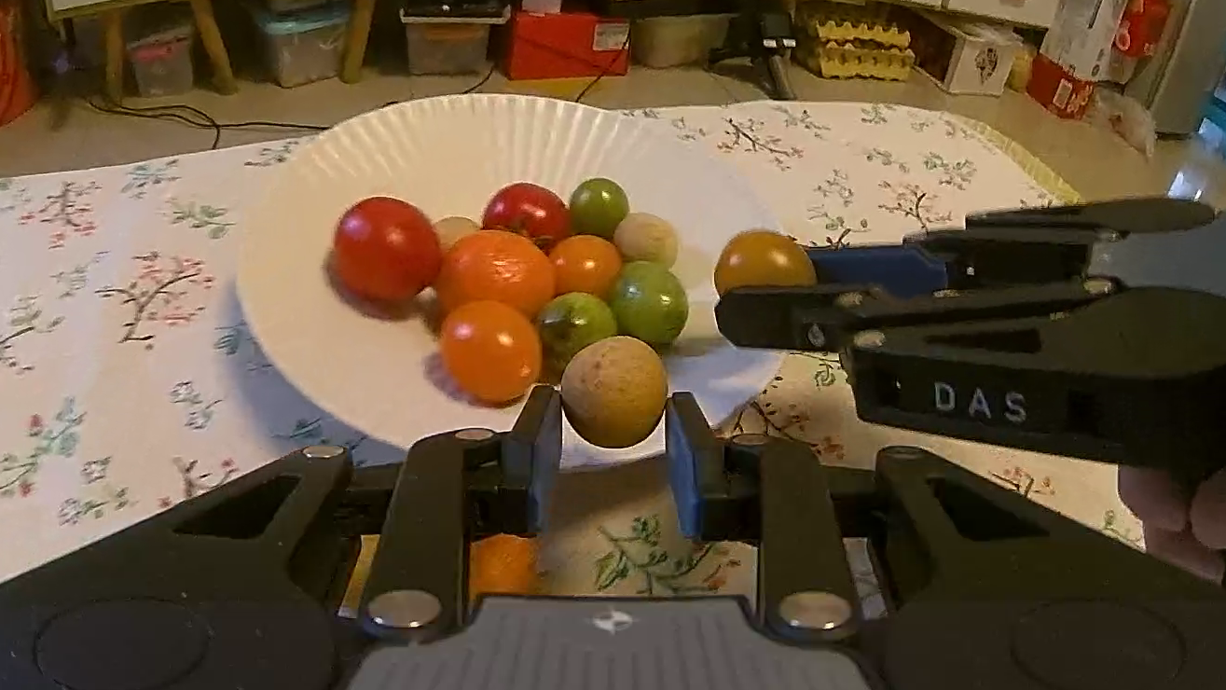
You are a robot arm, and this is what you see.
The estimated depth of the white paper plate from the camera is 11.6 inches.
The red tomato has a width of 1.5 inches.
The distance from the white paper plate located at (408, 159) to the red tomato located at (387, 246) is 3.2 inches.
